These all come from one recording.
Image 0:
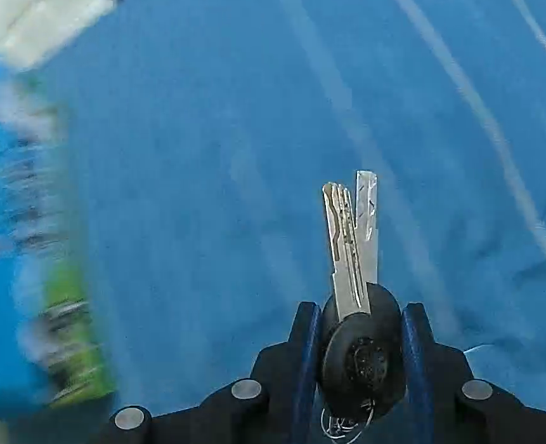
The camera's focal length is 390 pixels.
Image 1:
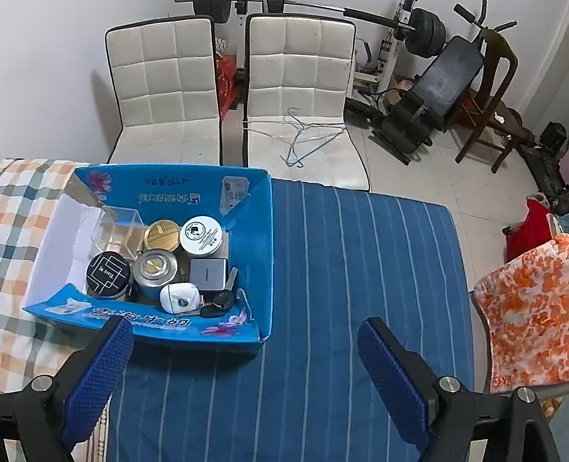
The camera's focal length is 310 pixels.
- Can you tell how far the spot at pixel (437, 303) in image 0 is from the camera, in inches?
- 7.2 in
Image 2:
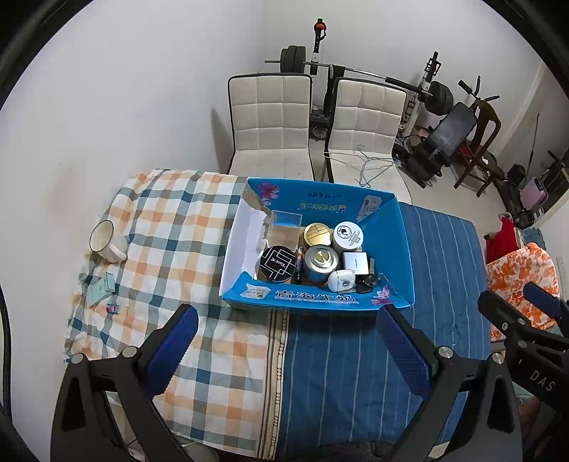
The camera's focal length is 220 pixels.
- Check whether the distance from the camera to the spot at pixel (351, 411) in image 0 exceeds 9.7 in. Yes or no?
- no
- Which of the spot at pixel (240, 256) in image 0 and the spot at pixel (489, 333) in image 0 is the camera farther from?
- the spot at pixel (240, 256) in image 0
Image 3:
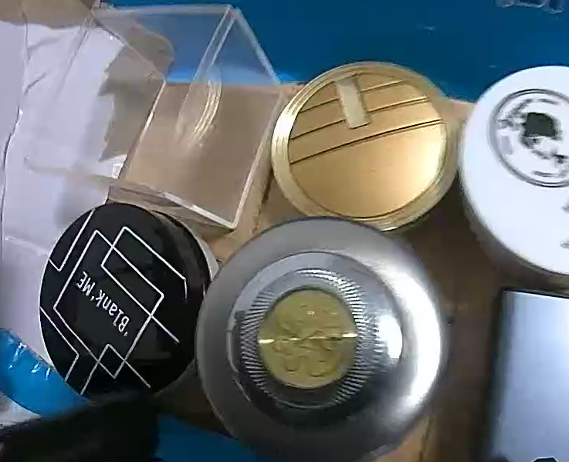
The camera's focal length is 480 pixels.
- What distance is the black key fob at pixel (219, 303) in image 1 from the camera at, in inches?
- 15.8 in
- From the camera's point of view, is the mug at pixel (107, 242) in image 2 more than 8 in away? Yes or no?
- yes
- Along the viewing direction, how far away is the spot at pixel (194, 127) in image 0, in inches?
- 10.0 in
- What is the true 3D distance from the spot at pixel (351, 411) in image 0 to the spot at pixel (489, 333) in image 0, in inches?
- 4.1 in
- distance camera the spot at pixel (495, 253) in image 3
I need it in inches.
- 5.2 in
